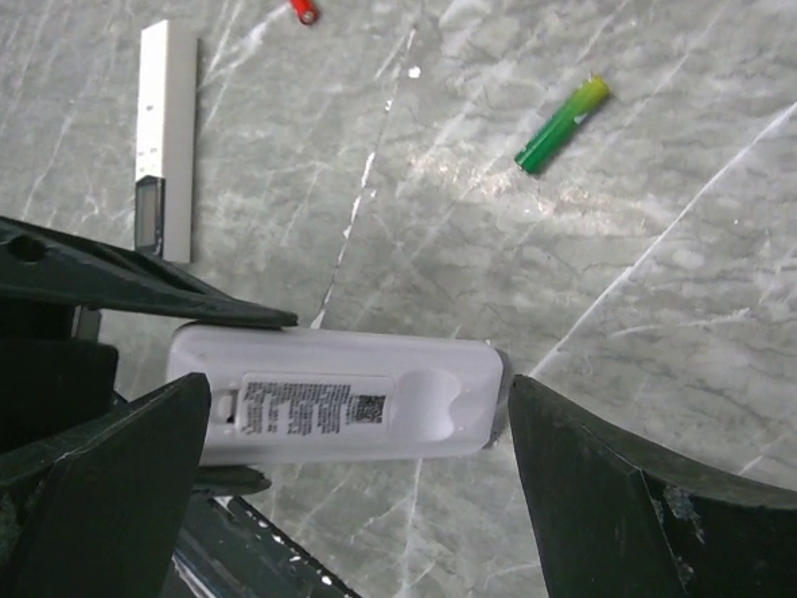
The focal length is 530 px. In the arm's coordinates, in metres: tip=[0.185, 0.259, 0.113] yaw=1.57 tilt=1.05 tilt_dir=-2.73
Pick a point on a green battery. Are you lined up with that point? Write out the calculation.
Green battery: at (591, 93)
Where the gripper would land, going straight down: (467, 374)
Offset right in the picture ≈ 0.043 m
Offset up in the picture ≈ 0.109 m
Picture right, in the arm's axes = (cos(yaw), sin(yaw)) = (cos(1.57), sin(1.57)) = (0.001, 1.000)
Picture up, in the arm's axes = (-sin(yaw), cos(yaw)) = (-1.000, 0.001)
Move = offset right · picture right + offset up · picture up = 0.043 · (0.001, 1.000) + 0.109 · (-1.000, 0.001) = (-0.109, 0.043) m
New position = tip + move = (0.185, 0.259) + (-0.109, 0.043) = (0.076, 0.302) m
Length of the move = √((-0.109)² + 0.043²) = 0.117 m
Lined up (within 0.02 m)? 0.117 ≥ 0.02, so no
